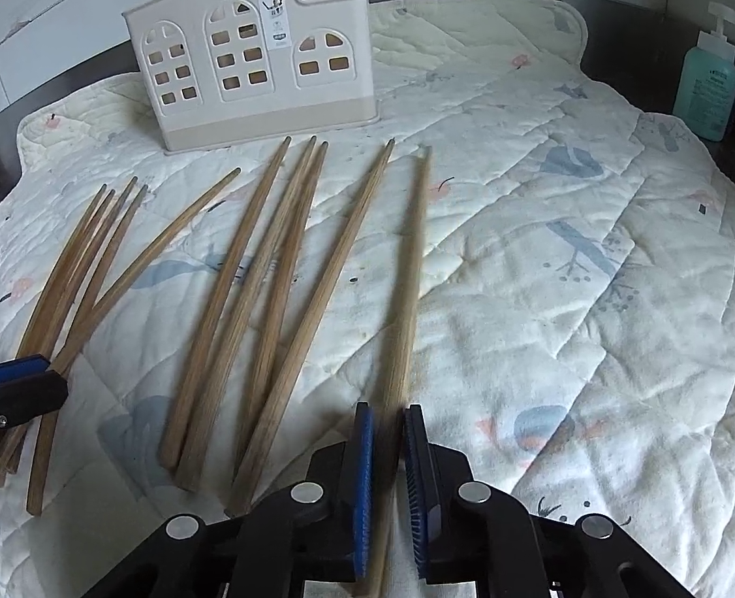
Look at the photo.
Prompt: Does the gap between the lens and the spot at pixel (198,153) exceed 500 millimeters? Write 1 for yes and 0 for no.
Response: 0

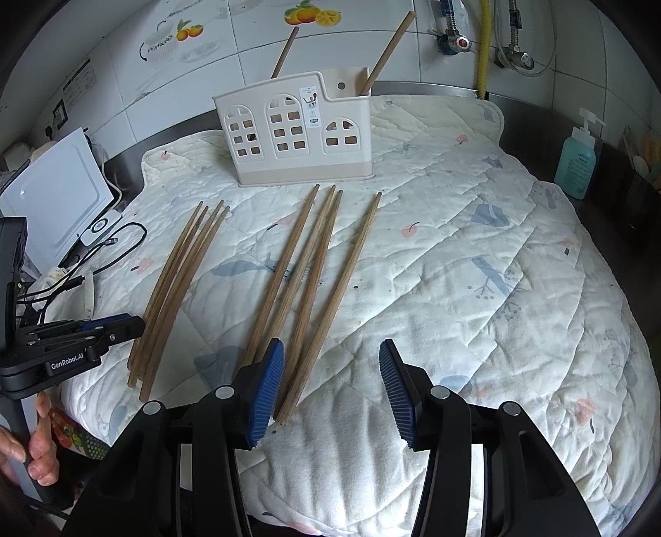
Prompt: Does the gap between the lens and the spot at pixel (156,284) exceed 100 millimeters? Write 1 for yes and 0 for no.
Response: 1

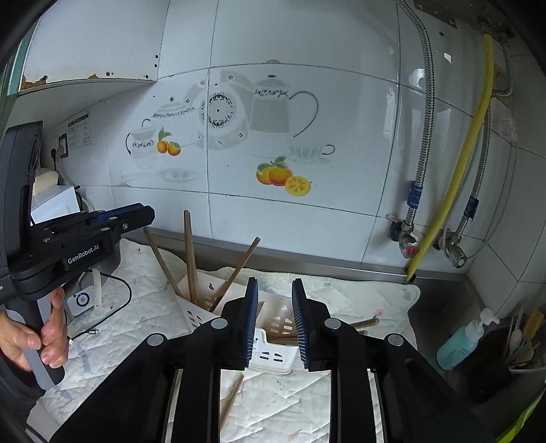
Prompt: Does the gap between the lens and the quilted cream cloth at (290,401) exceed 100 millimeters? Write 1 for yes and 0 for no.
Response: 1

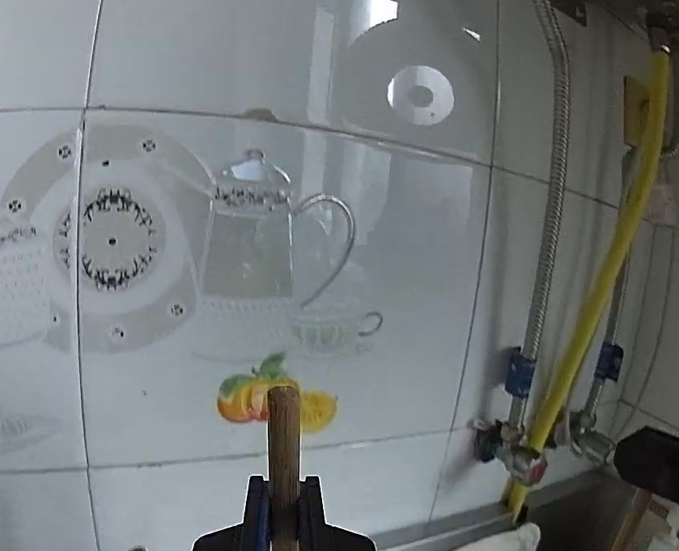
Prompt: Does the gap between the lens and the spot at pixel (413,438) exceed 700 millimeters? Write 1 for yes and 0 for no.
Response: 0

